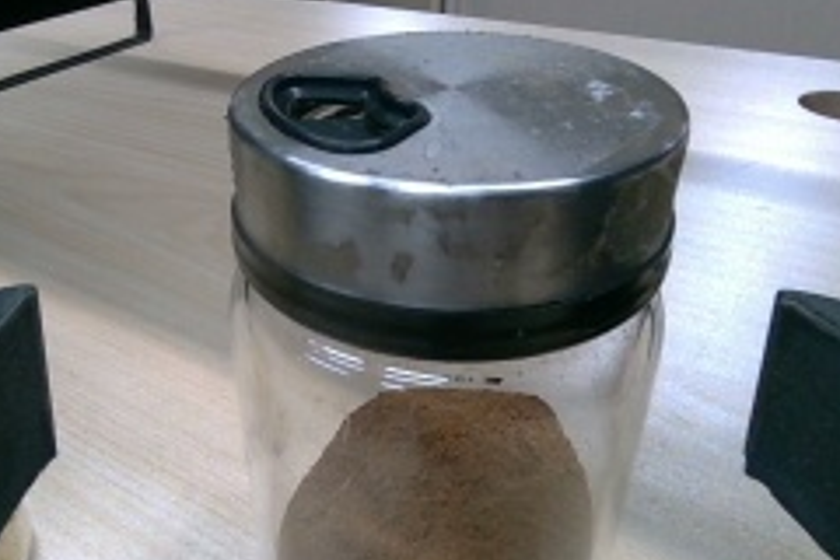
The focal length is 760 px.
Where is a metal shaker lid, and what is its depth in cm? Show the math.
Location: (456, 159)
Opposite edges: (236, 196), (673, 196)
Apparent size = 673 − 236 = 437 px
True size ≈ 4.8 cm
Depth = focal length × true size / apparent size = 760 × 4.8 / 437 = 8.3 cm
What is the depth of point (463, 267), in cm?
7.6
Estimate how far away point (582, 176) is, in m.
0.074
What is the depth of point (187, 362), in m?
0.224
